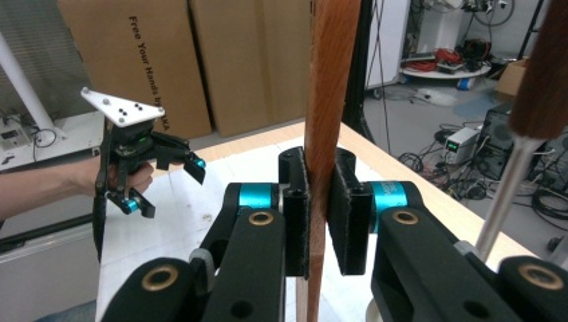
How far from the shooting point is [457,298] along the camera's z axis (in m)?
0.047

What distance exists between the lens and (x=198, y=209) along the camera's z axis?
20.90 inches

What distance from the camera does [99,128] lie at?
2.183 m

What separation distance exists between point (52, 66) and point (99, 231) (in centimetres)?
233.5

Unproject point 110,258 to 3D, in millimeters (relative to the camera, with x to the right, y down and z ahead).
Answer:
(-271, 153, 451)

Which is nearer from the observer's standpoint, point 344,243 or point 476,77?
point 344,243

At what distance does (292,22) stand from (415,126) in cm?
114.5

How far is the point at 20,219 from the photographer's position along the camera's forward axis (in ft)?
4.968

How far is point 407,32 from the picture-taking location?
9.264 feet

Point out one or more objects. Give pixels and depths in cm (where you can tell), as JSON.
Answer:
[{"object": "white pole", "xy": [505, 201]}, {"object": "wooden handle", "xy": [328, 101], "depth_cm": 8.0}, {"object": "dark brown utensil", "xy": [540, 74]}]

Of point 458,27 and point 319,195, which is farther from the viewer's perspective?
point 458,27

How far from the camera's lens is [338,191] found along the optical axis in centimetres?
8.8

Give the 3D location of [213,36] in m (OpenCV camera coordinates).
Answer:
(-0.423, -0.738, 1.738)

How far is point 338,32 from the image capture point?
7.1 centimetres

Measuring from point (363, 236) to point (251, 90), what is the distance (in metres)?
2.002

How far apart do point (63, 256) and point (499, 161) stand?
7.050 ft

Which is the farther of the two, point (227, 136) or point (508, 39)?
point (508, 39)

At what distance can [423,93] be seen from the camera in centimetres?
260.5
